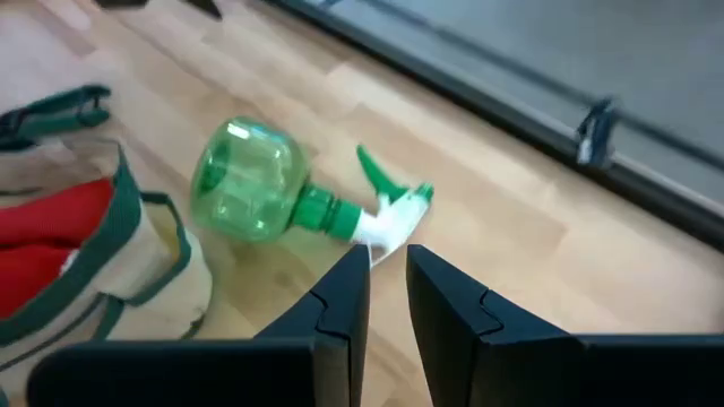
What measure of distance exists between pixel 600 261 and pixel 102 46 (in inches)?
22.31

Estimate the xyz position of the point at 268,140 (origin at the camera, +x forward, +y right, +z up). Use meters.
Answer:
(0.263, -0.065, 0.042)

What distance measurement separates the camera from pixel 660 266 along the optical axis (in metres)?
0.276

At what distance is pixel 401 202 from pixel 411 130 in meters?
0.090

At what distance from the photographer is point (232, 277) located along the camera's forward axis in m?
0.287

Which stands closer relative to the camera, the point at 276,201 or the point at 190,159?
the point at 276,201

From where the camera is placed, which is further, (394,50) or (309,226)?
(394,50)

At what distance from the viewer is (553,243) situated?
0.289m

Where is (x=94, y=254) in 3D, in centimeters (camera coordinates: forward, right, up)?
(15.3, -11.2, -2.3)

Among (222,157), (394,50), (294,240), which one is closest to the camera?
(222,157)

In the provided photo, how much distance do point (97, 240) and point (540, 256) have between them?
28.4 centimetres

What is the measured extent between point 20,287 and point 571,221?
1.137 feet

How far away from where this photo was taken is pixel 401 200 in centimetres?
29.9

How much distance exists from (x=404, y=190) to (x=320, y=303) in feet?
0.803

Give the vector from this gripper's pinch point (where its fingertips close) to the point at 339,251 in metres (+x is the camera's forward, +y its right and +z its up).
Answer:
(0.185, -0.027, -0.022)

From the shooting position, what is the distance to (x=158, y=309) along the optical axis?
20.7 centimetres

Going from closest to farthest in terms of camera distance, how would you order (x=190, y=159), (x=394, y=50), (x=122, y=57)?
(x=190, y=159) < (x=394, y=50) < (x=122, y=57)

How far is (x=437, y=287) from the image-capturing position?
7.7cm

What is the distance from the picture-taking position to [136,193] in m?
0.177

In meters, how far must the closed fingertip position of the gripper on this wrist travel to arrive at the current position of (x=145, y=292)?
0.148

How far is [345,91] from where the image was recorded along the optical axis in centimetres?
38.4

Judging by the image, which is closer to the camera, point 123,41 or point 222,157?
point 222,157

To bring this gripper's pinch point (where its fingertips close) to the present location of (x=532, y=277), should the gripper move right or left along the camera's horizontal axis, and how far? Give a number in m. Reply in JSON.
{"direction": "right", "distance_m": 0.119}

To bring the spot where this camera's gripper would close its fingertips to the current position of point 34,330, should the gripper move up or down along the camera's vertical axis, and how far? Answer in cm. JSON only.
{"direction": "down", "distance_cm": 3.8}

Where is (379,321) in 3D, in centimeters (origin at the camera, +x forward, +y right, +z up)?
(26.6, 1.4, -8.8)

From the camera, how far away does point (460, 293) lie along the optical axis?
73mm

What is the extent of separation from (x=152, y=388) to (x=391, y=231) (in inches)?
10.01
